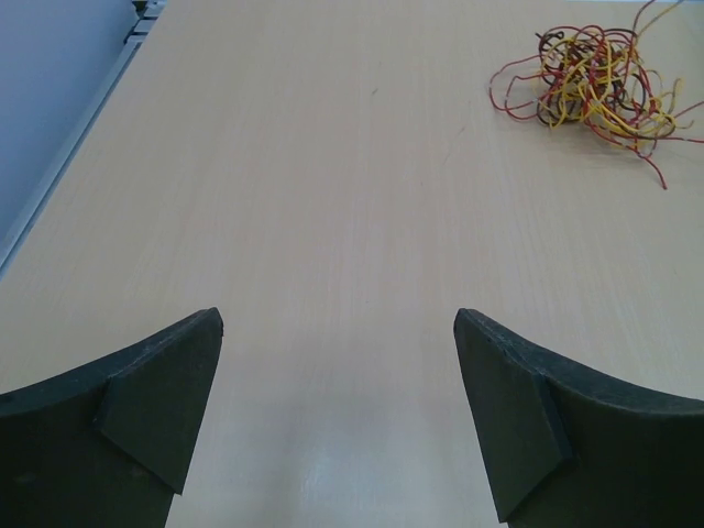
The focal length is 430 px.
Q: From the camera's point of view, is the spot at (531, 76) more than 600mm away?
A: nope
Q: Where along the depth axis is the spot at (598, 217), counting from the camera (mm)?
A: 267mm
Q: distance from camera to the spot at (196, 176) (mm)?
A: 295mm
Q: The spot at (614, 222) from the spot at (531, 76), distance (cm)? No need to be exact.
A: 15cm
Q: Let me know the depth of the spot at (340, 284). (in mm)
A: 247mm
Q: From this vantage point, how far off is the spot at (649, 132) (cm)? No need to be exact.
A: 31cm
